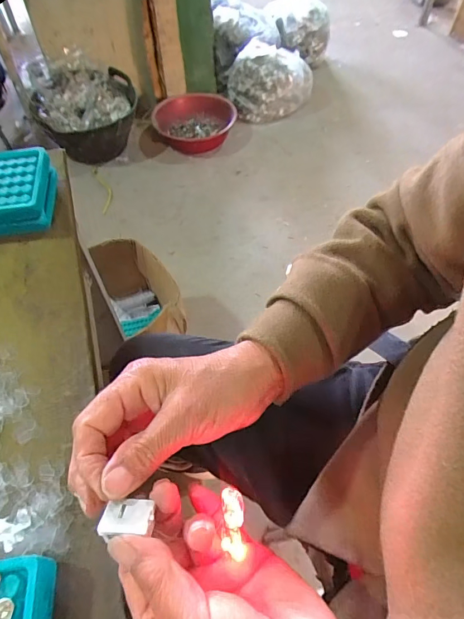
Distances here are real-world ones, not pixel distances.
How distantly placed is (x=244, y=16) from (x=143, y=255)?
54.59 inches

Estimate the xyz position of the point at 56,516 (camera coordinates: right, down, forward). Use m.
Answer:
(-0.117, 0.137, 0.260)

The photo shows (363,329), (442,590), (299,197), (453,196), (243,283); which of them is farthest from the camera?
(299,197)

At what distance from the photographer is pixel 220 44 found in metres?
1.710

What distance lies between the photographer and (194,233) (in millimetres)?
1409

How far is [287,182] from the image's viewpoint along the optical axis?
1546 mm

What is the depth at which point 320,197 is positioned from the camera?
5.016 ft

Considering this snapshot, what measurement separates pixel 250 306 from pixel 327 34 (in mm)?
1742

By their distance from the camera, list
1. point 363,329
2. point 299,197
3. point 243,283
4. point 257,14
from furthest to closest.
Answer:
point 257,14 → point 299,197 → point 243,283 → point 363,329

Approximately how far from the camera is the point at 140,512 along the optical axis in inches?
8.17

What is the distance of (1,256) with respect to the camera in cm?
39.5

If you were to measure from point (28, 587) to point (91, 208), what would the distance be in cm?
134.0

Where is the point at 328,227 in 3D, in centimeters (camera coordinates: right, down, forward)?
(35.0, -29.9, 142.4)

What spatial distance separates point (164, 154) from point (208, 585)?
165.6 cm

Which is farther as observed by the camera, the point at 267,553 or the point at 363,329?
the point at 363,329

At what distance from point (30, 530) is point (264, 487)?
215mm

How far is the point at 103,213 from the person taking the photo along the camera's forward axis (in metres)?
1.414

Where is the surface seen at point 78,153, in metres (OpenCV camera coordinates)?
(-0.589, -0.602, 1.508)

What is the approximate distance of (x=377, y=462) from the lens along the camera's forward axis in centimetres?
30.5

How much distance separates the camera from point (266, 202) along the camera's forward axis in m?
1.497

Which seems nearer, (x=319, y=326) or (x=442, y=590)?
(x=442, y=590)

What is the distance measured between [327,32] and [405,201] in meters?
2.247

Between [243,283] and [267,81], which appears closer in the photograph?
[243,283]
